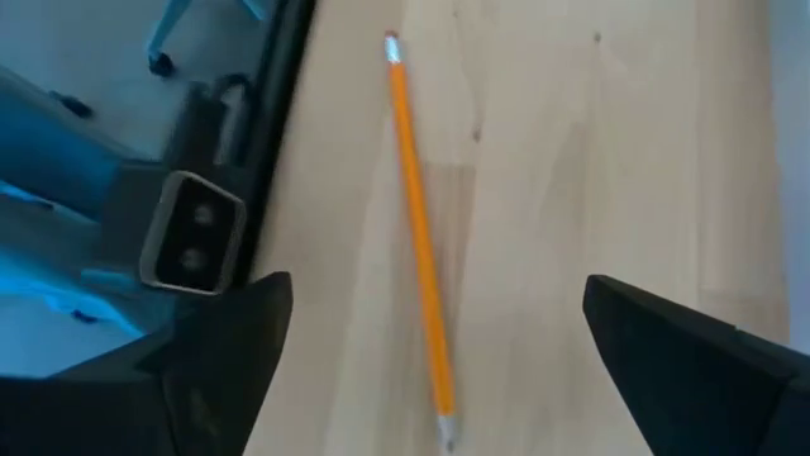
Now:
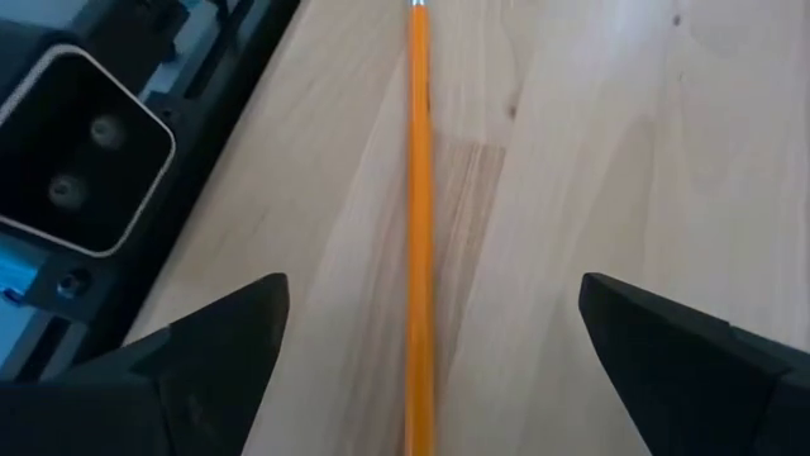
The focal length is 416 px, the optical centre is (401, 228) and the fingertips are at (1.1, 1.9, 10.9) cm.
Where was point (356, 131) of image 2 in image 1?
[364, 170]
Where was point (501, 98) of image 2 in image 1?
[467, 125]
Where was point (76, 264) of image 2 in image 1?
[191, 300]
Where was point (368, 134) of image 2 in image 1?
[374, 172]
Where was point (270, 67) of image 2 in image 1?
[287, 128]
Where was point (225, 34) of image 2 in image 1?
[255, 109]
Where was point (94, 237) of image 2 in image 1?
[205, 282]
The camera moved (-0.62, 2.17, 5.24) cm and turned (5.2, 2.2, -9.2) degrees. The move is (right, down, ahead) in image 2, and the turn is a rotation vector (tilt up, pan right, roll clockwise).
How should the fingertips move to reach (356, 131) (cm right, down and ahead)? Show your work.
Same point in image 1: (364, 170)
Lens distortion: small
With the camera's turn undone = (364, 170) rotated by (-5.2, -2.2, 9.2) degrees = (355, 201)
Parallax in y = 201 - 131 = 70 px
Pixels from centre = 201 - 228 = -27 px
Depth = (focal length * move down - pixels from centre * move ahead) / parallax = (416 * 2.17 - (-27) * 5.24) / 70 = (902.72 - (-141.48)) / 70 = 1044.2 / 70 = 14.9 cm
Right of the camera = (x - centre x) * depth / focal length = (356 - 401) * 14.9 / 416 = -1.6 cm
Down from the camera = (y - centre y) * depth / focal length = (131 - 228) * 14.9 / 416 = -3.5 cm
From the fingertips = (right, down, depth) - fingertips = (-1.6, -3.5, 14.9) - (1.1, 1.9, 10.9) = (-2.7, -5.4, 4.0) cm
Between the fingers? no
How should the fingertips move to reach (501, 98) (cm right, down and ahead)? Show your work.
Same point in image 1: (467, 125)
Lens distortion: small
With the camera's turn undone = (467, 125) rotated by (-5.2, -2.2, 9.2) degrees = (462, 175)
Parallax in y = 175 - 98 = 77 px
Pixels from centre = 175 - 228 = -53 px
Depth = (focal length * move down - pixels from centre * move ahead) / parallax = (416 * 2.17 - (-53) * 5.24) / 77 = (902.72 - (-277.72)) / 77 = 1180.44 / 77 = 15.3 cm
Right of the camera = (x - centre x) * depth / focal length = (501 - 401) * 15.3 / 416 = 3.7 cm
Down from the camera = (y - centre y) * depth / focal length = (98 - 228) * 15.3 / 416 = -4.8 cm
From the fingertips = (right, down, depth) - fingertips = (3.7, -4.8, 15.3) - (1.1, 1.9, 10.9) = (2.6, -6.7, 4.4) cm
Between the fingers? no
